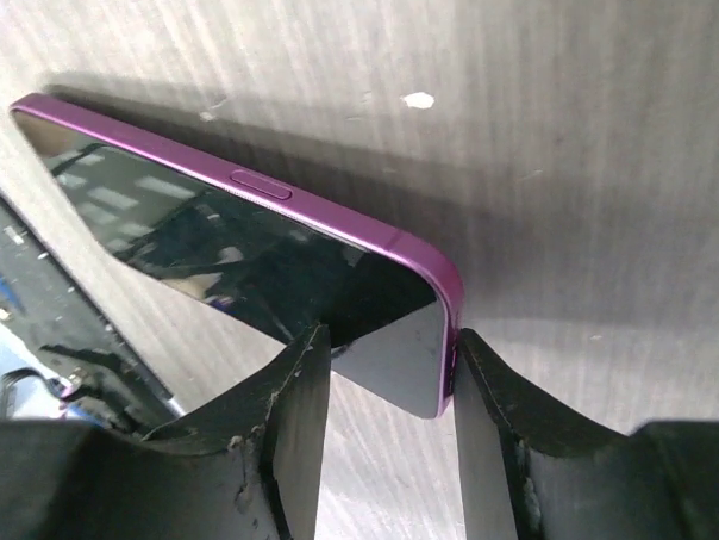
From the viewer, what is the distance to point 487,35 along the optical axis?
9.6cm

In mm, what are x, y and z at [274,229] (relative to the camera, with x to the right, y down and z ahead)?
(-22, -10, 135)

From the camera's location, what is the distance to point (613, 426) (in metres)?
0.166

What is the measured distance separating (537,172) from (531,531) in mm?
77

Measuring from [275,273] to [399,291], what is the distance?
0.041 metres

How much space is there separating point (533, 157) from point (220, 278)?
10.4 centimetres

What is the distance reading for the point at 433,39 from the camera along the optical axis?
0.332ft

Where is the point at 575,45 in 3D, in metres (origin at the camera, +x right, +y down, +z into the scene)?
(0.039, -0.041, 0.091)

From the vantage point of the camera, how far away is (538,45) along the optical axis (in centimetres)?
9.3

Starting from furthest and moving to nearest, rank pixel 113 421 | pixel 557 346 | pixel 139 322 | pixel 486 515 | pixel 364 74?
pixel 113 421 → pixel 139 322 → pixel 557 346 → pixel 364 74 → pixel 486 515

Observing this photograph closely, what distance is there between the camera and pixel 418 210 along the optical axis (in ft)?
0.441

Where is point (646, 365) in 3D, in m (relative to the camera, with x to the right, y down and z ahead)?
(0.082, 0.027, 0.139)

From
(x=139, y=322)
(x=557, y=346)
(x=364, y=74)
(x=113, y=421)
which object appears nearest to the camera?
(x=364, y=74)

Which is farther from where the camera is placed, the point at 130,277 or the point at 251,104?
the point at 130,277

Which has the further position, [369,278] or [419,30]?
[369,278]

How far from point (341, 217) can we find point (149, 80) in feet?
0.218

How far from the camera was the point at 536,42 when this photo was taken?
0.093 meters

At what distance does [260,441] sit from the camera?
0.072 metres

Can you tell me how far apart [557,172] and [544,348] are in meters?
0.064

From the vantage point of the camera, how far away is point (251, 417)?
8.0 cm

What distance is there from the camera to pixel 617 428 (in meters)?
0.166

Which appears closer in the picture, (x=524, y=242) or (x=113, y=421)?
(x=524, y=242)

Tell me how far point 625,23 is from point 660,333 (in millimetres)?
81
